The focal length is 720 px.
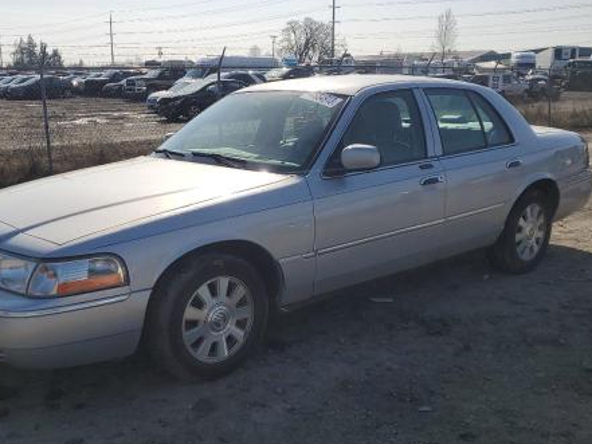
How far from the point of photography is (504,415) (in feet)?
12.4

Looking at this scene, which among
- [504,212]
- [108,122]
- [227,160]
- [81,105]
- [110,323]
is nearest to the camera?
[110,323]

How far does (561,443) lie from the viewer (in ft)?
11.5

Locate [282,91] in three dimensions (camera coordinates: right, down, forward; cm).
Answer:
(-10, -92, 517)

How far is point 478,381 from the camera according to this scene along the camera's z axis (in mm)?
4166

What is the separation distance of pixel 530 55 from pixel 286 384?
65299 millimetres

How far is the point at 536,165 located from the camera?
19.8ft

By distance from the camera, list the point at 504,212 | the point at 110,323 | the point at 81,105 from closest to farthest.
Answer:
1. the point at 110,323
2. the point at 504,212
3. the point at 81,105

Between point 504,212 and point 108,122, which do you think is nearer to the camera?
point 504,212

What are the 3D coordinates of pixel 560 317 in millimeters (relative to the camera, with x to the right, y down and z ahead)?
(1897, 686, 5220)

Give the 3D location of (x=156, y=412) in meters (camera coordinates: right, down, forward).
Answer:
(-0.73, 1.00, 3.72)

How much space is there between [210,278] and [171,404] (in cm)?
71

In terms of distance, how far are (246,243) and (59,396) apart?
134cm

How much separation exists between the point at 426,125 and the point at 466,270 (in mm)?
1657

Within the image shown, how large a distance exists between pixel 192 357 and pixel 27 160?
25.1ft

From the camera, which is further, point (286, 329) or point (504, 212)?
point (504, 212)

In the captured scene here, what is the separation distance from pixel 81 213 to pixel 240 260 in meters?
0.91

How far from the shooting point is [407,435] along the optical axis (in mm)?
3548

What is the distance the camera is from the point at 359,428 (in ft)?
11.8

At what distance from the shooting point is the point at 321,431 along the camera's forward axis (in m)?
3.57

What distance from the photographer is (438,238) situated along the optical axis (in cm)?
525

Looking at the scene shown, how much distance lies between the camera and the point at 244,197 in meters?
4.09

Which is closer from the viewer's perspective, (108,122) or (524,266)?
(524,266)
